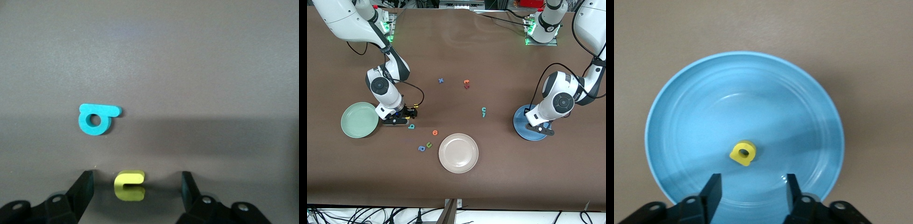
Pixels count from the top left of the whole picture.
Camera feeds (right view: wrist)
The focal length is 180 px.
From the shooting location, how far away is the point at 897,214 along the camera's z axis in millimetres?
224

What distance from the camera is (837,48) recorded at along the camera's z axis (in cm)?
17.7

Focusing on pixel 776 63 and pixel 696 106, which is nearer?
pixel 776 63

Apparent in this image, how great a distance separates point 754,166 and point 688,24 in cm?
16.0

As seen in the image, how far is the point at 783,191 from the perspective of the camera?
0.206 metres

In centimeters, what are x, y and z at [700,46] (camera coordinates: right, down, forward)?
(-6.4, -6.6, 17.7)

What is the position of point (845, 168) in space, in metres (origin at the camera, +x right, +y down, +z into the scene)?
(0.094, 0.064, 0.210)

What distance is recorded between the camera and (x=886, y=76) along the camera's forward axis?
0.184m

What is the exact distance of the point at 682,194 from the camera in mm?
198

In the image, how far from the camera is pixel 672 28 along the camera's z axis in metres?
0.173

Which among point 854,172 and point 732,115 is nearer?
point 732,115

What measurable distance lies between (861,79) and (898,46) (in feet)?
0.151

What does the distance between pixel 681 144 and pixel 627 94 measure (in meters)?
0.078

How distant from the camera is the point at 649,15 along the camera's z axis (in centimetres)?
17.0

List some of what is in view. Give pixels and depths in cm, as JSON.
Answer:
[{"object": "blue plate", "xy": [684, 107], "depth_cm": 18.1}]

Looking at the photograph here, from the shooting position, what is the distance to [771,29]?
173mm

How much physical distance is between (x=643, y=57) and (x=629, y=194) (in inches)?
6.56

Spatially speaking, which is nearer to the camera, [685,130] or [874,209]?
[685,130]
